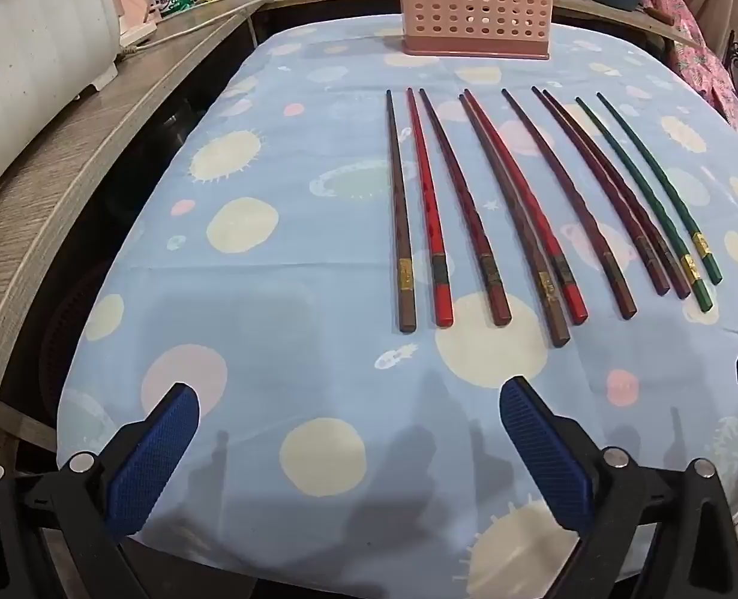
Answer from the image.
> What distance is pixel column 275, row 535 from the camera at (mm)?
~123 mm
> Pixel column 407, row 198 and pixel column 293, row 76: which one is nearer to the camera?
pixel column 407, row 198
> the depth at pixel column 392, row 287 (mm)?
~186 mm
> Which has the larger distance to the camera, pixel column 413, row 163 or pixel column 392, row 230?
pixel column 413, row 163
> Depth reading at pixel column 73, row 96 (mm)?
~234 mm
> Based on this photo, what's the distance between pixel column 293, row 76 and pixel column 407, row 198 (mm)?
~240 mm
